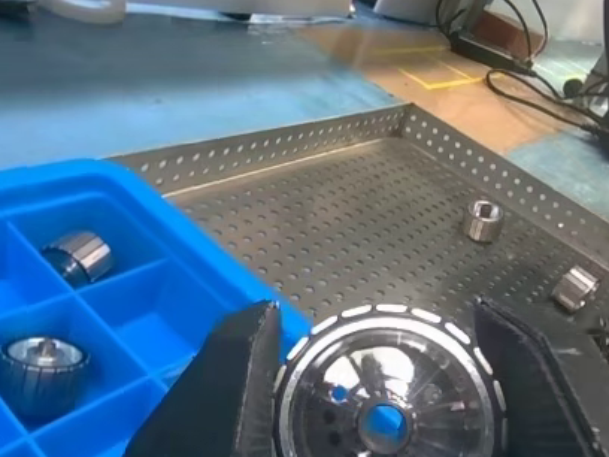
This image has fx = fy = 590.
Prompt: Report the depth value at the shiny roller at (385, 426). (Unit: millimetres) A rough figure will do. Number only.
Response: 91

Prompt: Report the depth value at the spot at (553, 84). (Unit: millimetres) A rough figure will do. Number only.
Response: 1083

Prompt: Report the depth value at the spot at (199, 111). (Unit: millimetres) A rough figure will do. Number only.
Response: 539

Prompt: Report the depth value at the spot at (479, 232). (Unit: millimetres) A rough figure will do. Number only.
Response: 493

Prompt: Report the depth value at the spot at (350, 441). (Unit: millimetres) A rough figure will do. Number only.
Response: 92

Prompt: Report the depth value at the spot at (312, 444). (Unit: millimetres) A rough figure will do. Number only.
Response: 93

